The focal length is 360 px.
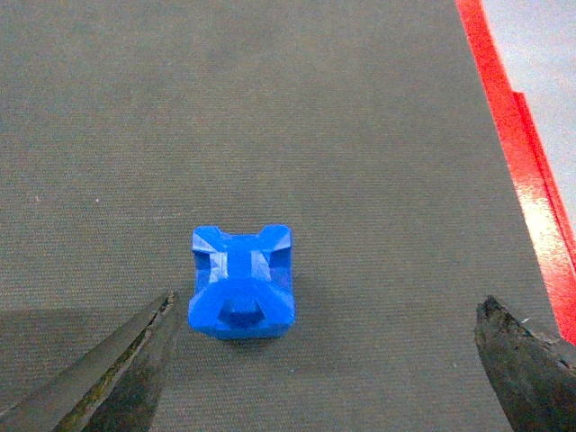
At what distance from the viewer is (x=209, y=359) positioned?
0.710ft

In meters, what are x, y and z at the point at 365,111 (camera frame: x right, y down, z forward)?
(0.058, -0.094, 0.303)

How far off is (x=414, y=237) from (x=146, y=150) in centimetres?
20.9

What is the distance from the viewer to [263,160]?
0.902 ft

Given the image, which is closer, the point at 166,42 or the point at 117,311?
the point at 117,311

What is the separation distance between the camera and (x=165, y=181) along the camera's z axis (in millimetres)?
262

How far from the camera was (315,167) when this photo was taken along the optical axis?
0.276 metres

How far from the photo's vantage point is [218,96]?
0.296 metres

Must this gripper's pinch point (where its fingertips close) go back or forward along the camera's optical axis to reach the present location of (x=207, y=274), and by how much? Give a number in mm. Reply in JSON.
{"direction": "forward", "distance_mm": 56}

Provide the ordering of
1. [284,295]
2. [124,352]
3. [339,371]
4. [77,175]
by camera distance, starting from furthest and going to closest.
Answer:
[77,175] > [339,371] > [284,295] > [124,352]

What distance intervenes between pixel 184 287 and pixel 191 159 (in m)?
0.097

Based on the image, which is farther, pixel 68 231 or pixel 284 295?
pixel 68 231

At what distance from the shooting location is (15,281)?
0.743 feet

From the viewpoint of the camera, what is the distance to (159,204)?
0.254m

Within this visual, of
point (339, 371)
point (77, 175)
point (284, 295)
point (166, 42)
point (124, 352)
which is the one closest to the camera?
point (124, 352)

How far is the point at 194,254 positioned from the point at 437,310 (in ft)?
0.544

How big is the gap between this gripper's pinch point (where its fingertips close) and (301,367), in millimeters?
134

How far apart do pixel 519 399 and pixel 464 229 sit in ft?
0.651

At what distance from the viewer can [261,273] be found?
0.493ft

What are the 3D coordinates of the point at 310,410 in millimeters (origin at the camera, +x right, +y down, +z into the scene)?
(8, 111, 210)

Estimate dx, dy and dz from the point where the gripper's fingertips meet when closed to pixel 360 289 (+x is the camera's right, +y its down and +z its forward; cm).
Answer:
(3.4, 2.2, 13.9)

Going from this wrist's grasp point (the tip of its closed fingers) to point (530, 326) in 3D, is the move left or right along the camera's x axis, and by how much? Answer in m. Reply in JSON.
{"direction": "right", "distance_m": 0.045}

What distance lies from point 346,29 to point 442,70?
3.84 inches

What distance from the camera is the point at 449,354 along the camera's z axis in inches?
8.97

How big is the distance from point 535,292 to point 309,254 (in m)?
0.158

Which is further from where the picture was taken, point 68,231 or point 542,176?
point 542,176

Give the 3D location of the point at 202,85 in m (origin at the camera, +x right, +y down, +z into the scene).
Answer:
(-0.079, -0.115, 0.300)
